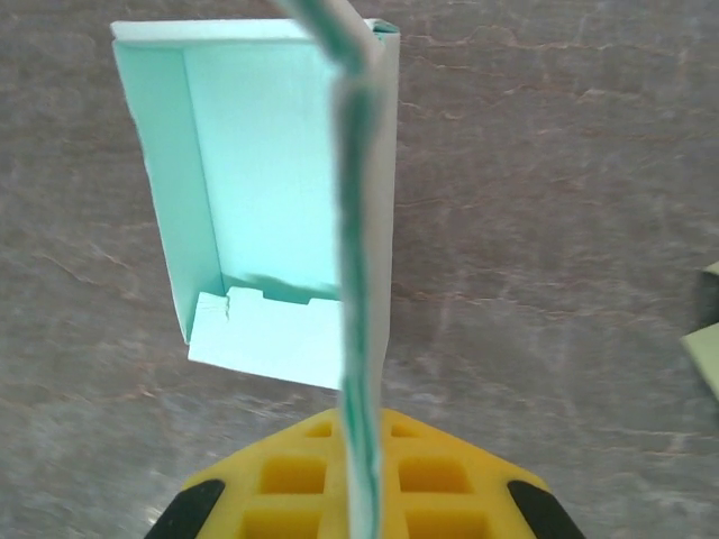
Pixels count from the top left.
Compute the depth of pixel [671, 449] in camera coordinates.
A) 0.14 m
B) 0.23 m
B)
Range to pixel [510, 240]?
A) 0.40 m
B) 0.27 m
B)
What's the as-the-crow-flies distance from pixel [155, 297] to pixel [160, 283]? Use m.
0.01 m
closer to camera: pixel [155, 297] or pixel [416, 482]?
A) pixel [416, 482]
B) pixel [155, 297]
A)
